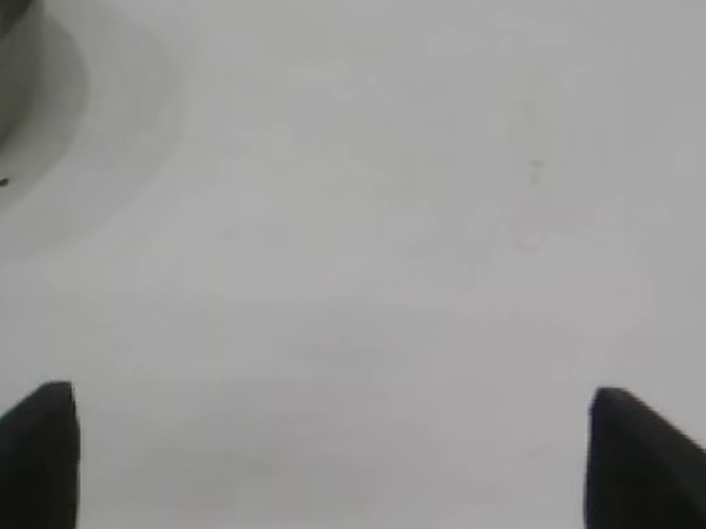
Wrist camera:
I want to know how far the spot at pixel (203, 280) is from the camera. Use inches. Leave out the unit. 16.1
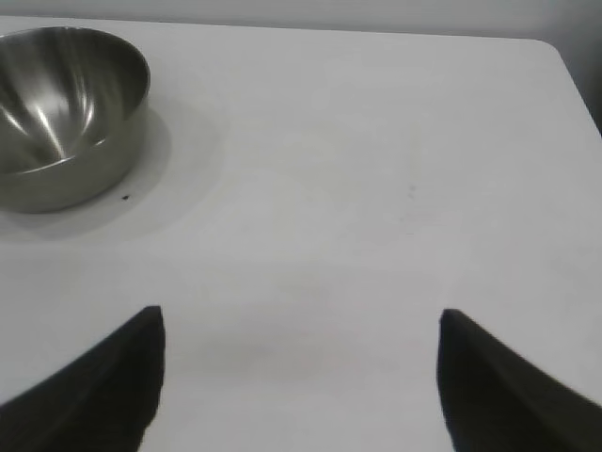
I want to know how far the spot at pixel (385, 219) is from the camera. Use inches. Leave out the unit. 17.0
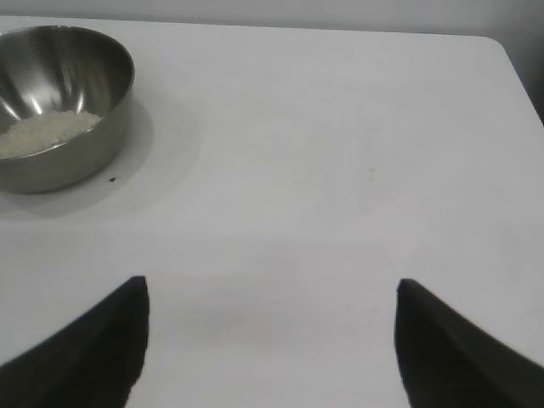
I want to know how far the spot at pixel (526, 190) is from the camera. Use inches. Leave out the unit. 17.4
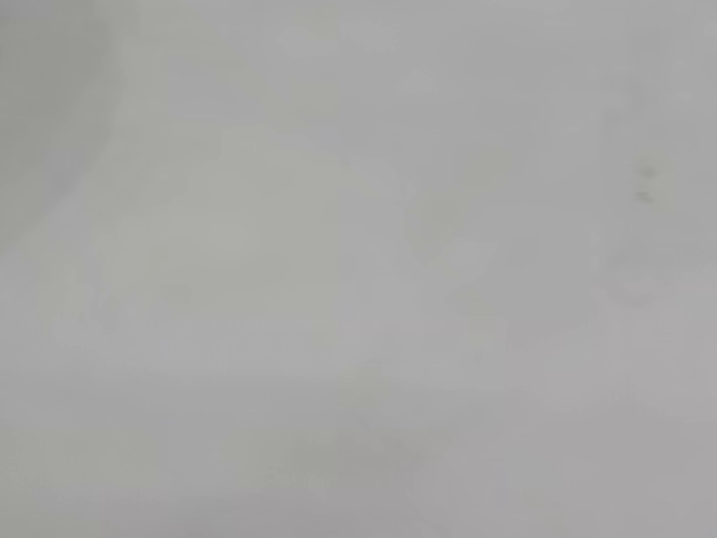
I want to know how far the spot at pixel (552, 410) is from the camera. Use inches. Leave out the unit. 15.6
